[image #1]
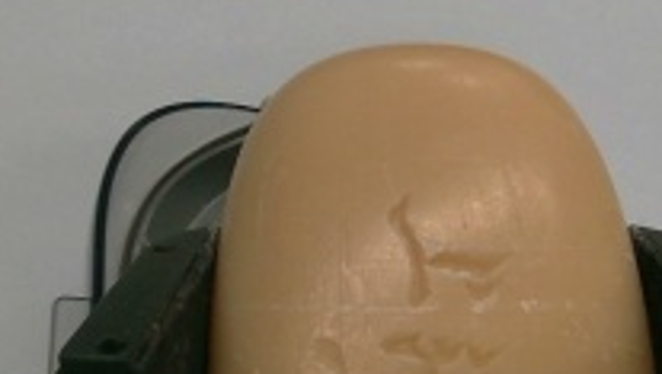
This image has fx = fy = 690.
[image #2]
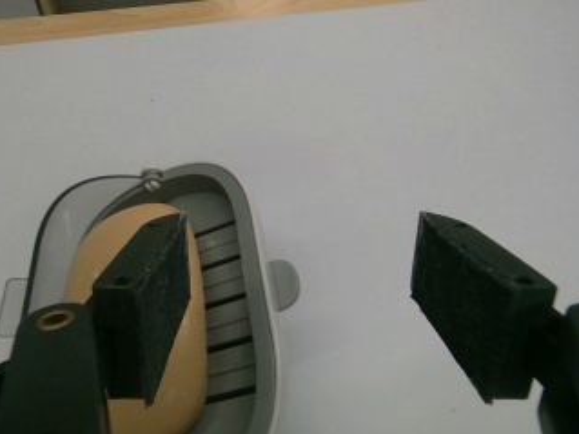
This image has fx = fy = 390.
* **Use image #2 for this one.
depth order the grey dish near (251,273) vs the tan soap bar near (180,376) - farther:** the grey dish
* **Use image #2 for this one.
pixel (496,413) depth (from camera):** 183 mm
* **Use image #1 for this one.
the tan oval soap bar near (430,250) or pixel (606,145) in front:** the tan oval soap bar near (430,250)
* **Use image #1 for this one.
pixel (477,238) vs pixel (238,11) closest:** pixel (477,238)
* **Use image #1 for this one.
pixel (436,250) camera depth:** 80 mm
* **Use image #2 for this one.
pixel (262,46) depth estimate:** 325 mm
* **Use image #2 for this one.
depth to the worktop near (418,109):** 305 mm
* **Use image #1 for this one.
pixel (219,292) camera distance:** 87 mm
